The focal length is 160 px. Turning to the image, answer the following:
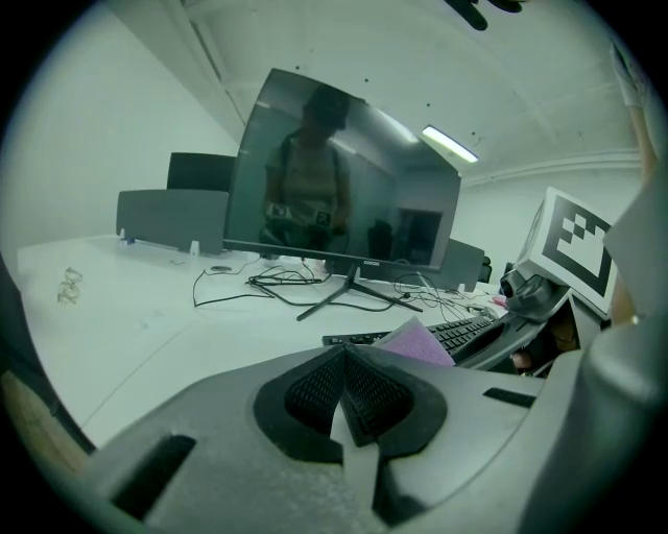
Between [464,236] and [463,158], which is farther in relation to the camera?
[464,236]

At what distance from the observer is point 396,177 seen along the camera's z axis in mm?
332

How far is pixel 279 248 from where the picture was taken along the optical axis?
0.908ft

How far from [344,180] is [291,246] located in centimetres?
16.6

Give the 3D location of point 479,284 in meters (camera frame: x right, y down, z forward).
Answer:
(1.218, 0.160, 1.109)

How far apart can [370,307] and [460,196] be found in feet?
14.648

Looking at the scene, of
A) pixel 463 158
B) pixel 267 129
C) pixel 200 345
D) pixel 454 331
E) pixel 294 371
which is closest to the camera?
pixel 294 371

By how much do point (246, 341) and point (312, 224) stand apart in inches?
8.79

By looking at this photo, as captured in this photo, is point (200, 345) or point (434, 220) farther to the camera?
point (434, 220)

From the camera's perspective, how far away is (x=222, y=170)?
0.592 meters

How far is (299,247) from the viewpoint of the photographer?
0.293 metres

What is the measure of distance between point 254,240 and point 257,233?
14 millimetres

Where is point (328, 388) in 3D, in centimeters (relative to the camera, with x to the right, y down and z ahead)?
(-0.7, 7.2, 7.8)

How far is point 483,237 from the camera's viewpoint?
263.5cm

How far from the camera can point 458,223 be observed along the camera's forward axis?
3276 mm

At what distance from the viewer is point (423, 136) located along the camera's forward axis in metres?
2.382

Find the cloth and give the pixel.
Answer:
(420, 341)

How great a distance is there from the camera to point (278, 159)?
0.758ft
